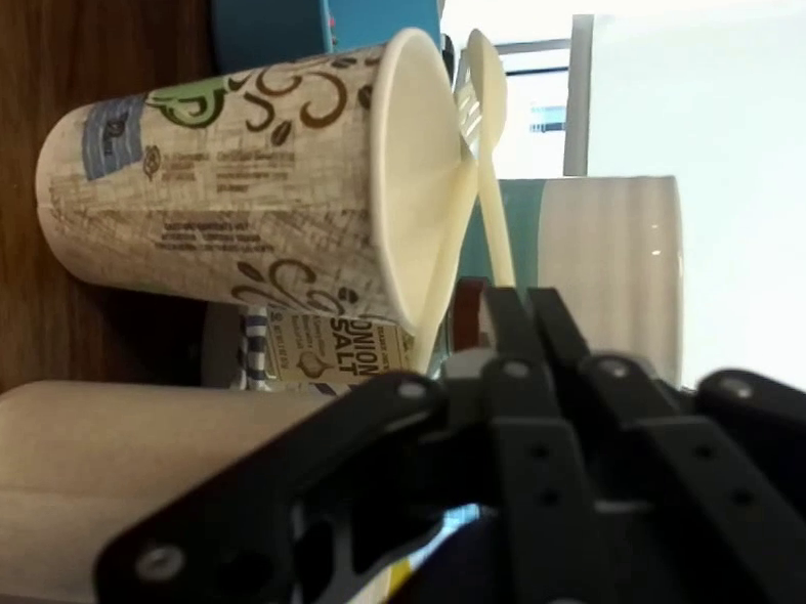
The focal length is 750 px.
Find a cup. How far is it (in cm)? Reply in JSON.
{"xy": [246, 187], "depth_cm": 19.9}
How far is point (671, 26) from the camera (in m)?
1.482
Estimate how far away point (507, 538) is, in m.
0.081
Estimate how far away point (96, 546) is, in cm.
15.0
